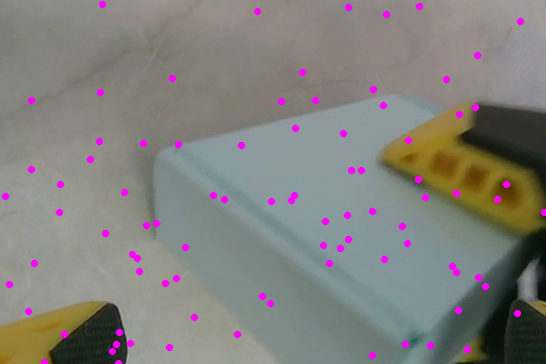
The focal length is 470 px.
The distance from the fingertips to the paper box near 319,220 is 2 inches.
